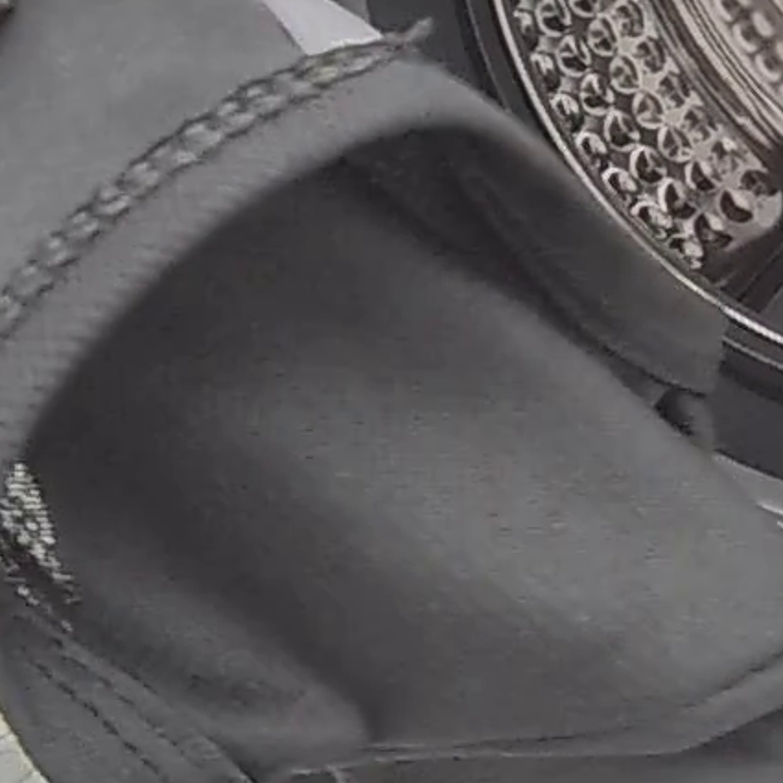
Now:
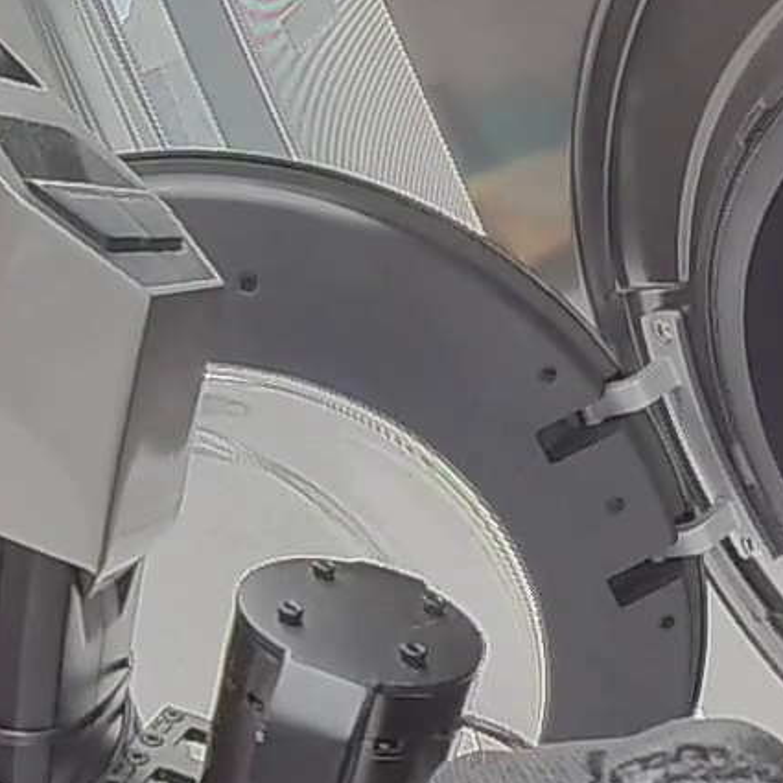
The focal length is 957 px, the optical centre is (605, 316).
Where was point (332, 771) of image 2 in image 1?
moved
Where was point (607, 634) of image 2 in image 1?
hidden
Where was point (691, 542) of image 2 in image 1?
hidden
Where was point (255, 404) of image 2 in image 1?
out of view
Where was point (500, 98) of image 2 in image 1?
out of view
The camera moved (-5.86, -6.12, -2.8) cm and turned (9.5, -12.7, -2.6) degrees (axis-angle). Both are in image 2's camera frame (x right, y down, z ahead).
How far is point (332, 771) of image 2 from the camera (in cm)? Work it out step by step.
Match in image 1: it moved, so can't triangulate
Estimated depth: about 19.5 cm
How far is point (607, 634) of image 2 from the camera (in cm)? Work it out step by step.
Match in image 1: hidden, so can't triangulate
Estimated depth: about 42.2 cm
